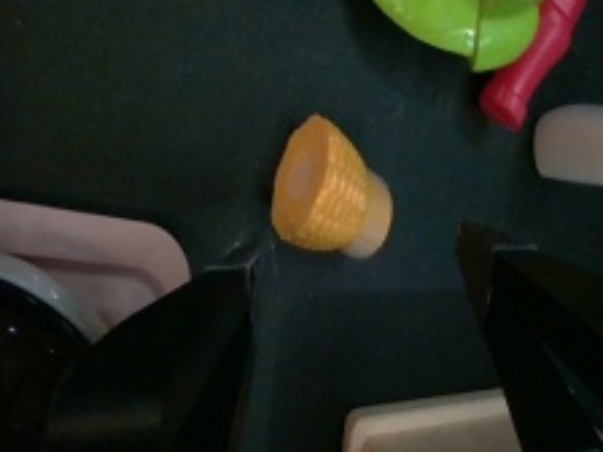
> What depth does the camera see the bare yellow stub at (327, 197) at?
6.0 inches
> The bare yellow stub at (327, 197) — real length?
1.8 inches
